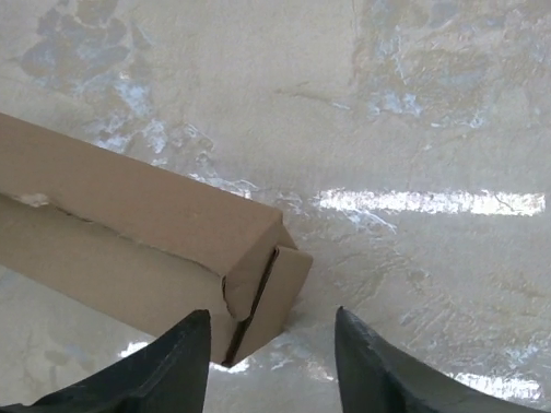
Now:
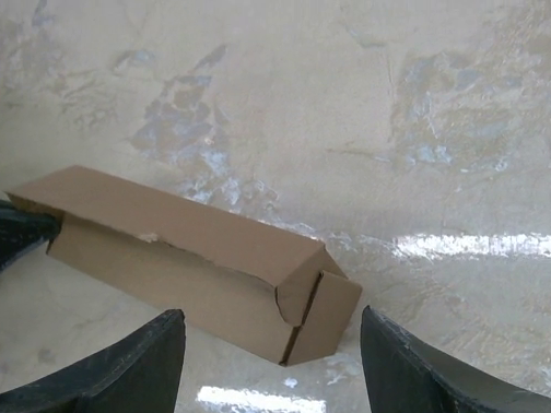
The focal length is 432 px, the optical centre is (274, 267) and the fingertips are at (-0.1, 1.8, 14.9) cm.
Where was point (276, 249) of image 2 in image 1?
[221, 217]
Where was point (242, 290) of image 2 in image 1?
[173, 267]
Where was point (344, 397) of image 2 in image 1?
[292, 383]
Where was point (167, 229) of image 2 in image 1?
[66, 191]
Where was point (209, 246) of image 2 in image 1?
[127, 216]
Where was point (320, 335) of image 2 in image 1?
[268, 321]
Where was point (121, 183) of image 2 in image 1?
[4, 121]
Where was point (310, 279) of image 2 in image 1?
[263, 259]
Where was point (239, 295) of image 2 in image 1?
[170, 274]
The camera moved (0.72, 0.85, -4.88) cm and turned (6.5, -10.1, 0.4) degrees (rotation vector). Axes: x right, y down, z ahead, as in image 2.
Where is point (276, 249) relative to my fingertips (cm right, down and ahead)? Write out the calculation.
Same point in image 1: (221, 217)
Lens distortion: small
Without the rotation = (221, 217) rotated by (-6.5, 10.1, -0.4) degrees = (297, 267)
Disparity in x = 297 - 276 = 21 px
Pixels from centre = 297 - 274 = 23 px
Depth = (focal length * move right - pixels from centre * move ahead) / disparity = (432 * 0.72 - 23 * (-4.88)) / 21 = (311.04 - (-112.24)) / 21 = 423.28 / 21 = 20.2 cm
Right of the camera = (x - centre x) * depth / focal length = (276 - 274) * 20.2 / 432 = 0.1 cm
Down from the camera = (y - centre y) * depth / focal length = (249 - 267) * 20.2 / 432 = -0.8 cm
From the fingertips = (right, down, depth) - fingertips = (0.1, -0.8, 20.2) - (-0.1, 1.8, 14.9) = (0.2, -2.6, 5.3) cm
Would the fingertips close on that exact spot? no
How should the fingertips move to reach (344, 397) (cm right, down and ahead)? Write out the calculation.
Same point in image 1: (292, 383)
Lens distortion: small
Without the rotation = (292, 383) rotated by (-6.5, 10.1, -0.4) degrees = (373, 441)
Disparity in y = 441 - 397 = 44 px
Pixels from centre = 441 - 267 = 174 px
Depth = (focal length * move down - pixels from centre * move ahead) / disparity = (432 * 0.85 - 174 * (-4.88)) / 44 = (367.2 - (-849.12)) / 44 = 1216.32 / 44 = 27.6 cm
Right of the camera = (x - centre x) * depth / focal length = (344 - 274) * 27.6 / 432 = 4.5 cm
Down from the camera = (y - centre y) * depth / focal length = (397 - 267) * 27.6 / 432 = 8.3 cm
From the fingertips = (right, down, depth) - fingertips = (4.5, 8.3, 27.6) - (-0.1, 1.8, 14.9) = (4.6, 6.5, 12.7) cm
Would the fingertips close on that exact spot? no
